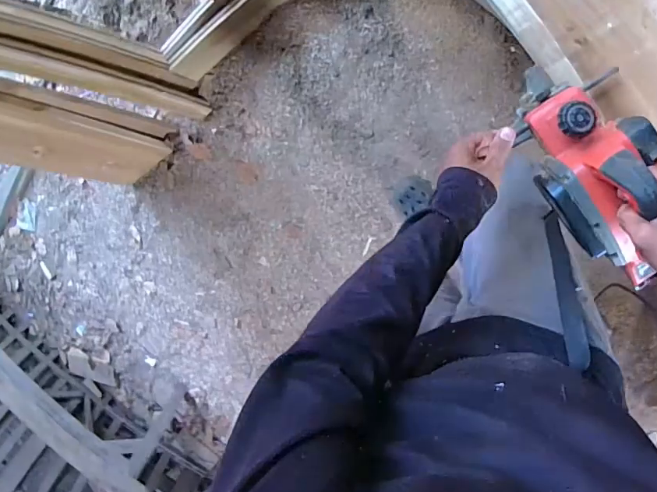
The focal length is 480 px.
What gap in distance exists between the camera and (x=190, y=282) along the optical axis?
163.5cm

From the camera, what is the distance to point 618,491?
0.675ft

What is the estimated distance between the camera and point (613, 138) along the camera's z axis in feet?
1.459

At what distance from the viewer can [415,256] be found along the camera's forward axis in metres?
0.452

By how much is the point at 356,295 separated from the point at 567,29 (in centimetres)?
42.2

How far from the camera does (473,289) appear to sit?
0.695 m

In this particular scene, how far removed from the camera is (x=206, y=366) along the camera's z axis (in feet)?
5.718

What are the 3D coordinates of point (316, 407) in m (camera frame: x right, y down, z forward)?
(-0.012, 0.110, 0.322)

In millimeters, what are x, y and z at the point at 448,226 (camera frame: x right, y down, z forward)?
(120, -20, 468)

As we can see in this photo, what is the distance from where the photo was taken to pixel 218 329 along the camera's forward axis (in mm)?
1664

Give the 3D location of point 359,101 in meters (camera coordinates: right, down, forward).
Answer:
(0.069, -0.404, 1.316)

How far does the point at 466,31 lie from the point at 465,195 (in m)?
0.880

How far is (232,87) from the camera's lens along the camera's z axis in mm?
1345

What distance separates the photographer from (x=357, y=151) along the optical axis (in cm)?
134.2

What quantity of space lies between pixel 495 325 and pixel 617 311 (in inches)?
40.79
